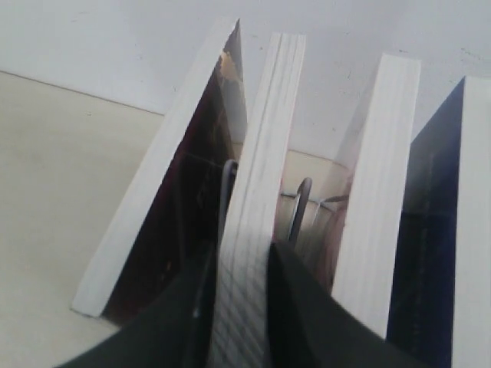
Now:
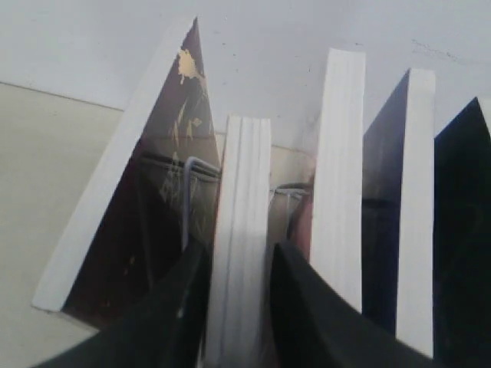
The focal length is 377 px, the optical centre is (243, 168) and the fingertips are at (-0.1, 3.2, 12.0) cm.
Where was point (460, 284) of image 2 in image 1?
out of view
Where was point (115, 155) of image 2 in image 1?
[155, 158]
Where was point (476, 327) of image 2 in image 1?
out of view
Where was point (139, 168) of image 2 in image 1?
[179, 172]
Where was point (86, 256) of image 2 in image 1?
[126, 260]
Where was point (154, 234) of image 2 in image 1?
[189, 240]
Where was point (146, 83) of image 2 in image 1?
[188, 85]
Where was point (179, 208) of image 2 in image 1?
[214, 214]
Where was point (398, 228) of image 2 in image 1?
[454, 242]
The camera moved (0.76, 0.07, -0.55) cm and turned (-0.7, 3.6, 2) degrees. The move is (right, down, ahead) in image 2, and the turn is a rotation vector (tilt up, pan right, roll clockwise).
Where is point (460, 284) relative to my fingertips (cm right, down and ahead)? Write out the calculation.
In image 1: out of view, so can't triangulate
Estimated depth ≈ 16.2 cm
Right of the camera ≈ 9.2 cm
Down from the camera ≈ 4.9 cm
Offset = (right, down, depth) - fingertips = (9.2, 4.9, 16.2) - (-0.1, 3.2, 12.0) = (9.3, 1.7, 4.2) cm
Between the fingers? no
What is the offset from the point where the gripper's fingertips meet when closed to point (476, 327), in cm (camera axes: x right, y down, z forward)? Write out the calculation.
In image 1: out of view, so can't triangulate
Estimated depth ≈ 14.6 cm
Right of the camera = (x - centre x) * depth / focal length = (476 - 243) * 14.6 / 377 = 9.0 cm
Down from the camera = (y - centre y) * depth / focal length = (327 - 168) * 14.6 / 377 = 6.2 cm
Offset = (right, down, depth) - fingertips = (9.0, 6.2, 14.6) - (-0.1, 3.2, 12.0) = (9.1, 3.0, 2.6) cm
Between the fingers? no
